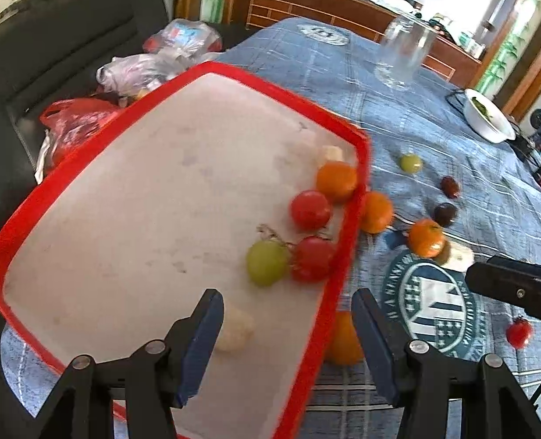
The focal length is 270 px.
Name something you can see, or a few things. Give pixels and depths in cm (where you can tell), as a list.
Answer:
- orange (344,338): 14.4 cm
- small tomato (518,331)
- green grape (266,262): 16.1 cm
- red-rimmed tray (16,240)
- black sofa (16,47)

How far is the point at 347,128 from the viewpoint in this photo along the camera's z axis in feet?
0.87

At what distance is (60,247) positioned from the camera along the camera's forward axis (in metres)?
0.14

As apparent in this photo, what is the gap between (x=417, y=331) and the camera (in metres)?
0.18

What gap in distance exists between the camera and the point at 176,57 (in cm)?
75.5

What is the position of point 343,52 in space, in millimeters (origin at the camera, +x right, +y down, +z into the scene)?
(147, -352, 472)

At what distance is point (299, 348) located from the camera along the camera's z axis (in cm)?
15.0

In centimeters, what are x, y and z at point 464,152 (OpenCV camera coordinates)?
(32.2, -11.5, 35.5)

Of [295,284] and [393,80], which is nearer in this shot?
[295,284]

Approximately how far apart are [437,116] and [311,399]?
506 mm

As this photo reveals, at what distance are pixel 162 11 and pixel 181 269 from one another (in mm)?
1267

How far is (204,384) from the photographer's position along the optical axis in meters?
0.13

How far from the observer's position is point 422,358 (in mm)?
63

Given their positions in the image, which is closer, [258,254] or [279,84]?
[258,254]

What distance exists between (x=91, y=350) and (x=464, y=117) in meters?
0.71

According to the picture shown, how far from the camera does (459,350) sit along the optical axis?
17.2cm

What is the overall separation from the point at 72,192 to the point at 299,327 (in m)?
0.19

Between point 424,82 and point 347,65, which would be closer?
point 347,65
